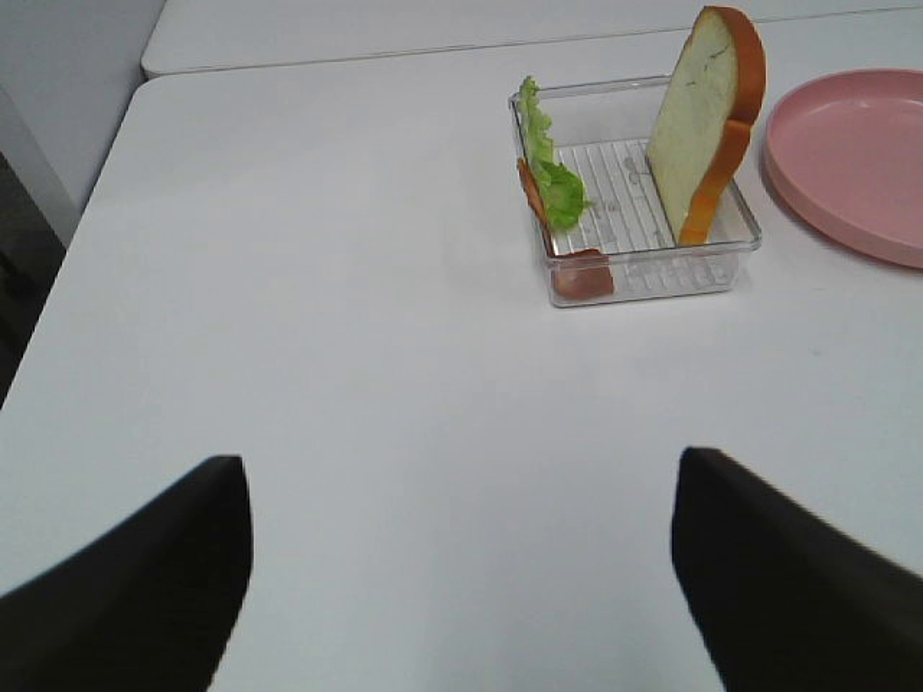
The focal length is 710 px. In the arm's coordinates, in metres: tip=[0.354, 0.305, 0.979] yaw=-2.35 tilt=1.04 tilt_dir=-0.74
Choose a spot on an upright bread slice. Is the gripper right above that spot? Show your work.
Upright bread slice: pixel (703, 121)
Where the gripper would land: below the image
Error right in the image ≈ 0.151 m
Error up in the image ≈ 0.334 m
Image right, in the arm's axes = (cos(yaw), sin(yaw)) = (cos(-2.35), sin(-2.35)) = (-0.703, -0.711)
Image up, in the arm's axes = (-sin(yaw), cos(yaw)) = (0.711, -0.703)
Move = error right × image right + error up × image up = 0.151 × (-0.703, -0.711) + 0.334 × (0.711, -0.703) = (0.131, -0.342) m
New position = tip + move = (0.354, 0.305) + (0.131, -0.342) = (0.485, -0.037) m
Distance to move = √(0.131² + (-0.342)²) = 0.366 m
Lined up (within 0.02 m)? 0.366 ≥ 0.02, so no
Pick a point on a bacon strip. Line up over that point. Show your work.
Bacon strip: pixel (577, 273)
Where the gripper would land: below the image
Error right in the image ≈ 0.068 m
Error up in the image ≈ 0.251 m
Image right, in the arm's axes = (cos(yaw), sin(yaw)) = (cos(-2.35), sin(-2.35)) = (-0.703, -0.711)
Image up, in the arm's axes = (-sin(yaw), cos(yaw)) = (0.711, -0.703)
Move = error right × image right + error up × image up = 0.068 × (-0.703, -0.711) + 0.251 × (0.711, -0.703) = (0.131, -0.225) m
New position = tip + move = (0.354, 0.305) + (0.131, -0.225) = (0.485, 0.080) m
Distance to move = √(0.131² + (-0.225)²) = 0.260 m
Lined up already (within 0.02 m)? 0.260 ≥ 0.02, so no
